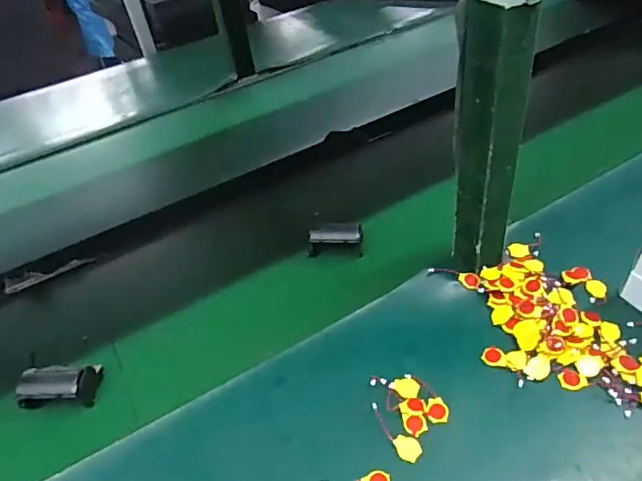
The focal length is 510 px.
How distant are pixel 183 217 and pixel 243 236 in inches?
3.94

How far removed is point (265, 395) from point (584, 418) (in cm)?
29.7

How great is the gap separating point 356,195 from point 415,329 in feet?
1.20

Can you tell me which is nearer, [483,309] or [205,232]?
[483,309]

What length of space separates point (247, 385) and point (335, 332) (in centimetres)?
10.4

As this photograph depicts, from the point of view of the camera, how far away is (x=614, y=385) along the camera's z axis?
0.46 metres

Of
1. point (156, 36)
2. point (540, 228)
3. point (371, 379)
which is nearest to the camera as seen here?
point (371, 379)

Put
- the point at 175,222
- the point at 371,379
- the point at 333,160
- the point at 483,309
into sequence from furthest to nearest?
the point at 333,160 > the point at 175,222 > the point at 483,309 > the point at 371,379

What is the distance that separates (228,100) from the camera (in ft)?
3.52

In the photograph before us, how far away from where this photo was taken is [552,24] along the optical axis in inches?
52.45

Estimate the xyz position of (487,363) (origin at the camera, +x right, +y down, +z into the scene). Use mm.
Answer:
(167, 124, 504)

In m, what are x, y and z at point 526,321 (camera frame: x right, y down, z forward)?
(0.213, 0.084, 0.520)

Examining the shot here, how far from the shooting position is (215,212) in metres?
0.80

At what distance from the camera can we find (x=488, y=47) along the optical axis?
41.6 centimetres

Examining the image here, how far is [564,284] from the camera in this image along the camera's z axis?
0.56m

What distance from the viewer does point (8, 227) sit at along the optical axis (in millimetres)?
866

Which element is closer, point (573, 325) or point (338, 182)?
point (573, 325)

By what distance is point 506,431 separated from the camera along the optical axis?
452mm

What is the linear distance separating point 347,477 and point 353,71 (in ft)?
3.17

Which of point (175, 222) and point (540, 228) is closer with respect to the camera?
point (540, 228)

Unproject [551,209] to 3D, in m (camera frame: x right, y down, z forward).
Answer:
(0.302, -0.041, 0.654)

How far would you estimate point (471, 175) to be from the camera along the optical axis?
507mm

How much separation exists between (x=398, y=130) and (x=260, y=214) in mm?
272
